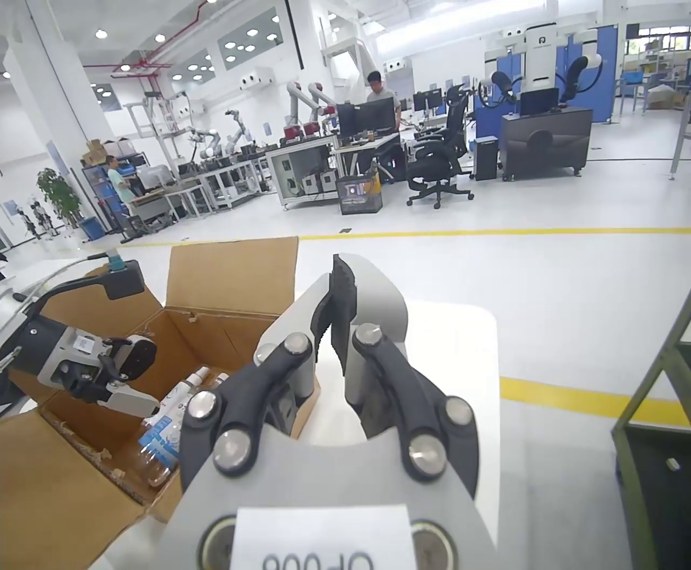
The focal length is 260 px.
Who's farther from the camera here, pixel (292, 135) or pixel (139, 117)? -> Pixel (139, 117).
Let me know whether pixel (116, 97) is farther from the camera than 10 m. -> No.
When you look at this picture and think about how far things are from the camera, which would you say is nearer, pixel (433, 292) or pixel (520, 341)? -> Pixel (520, 341).
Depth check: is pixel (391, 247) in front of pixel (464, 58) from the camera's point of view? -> Yes.
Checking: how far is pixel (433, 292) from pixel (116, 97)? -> Approx. 8.84 m.
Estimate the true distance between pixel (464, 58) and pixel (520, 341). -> Approx. 6.09 m.
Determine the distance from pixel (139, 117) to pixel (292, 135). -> Approx. 4.81 m.
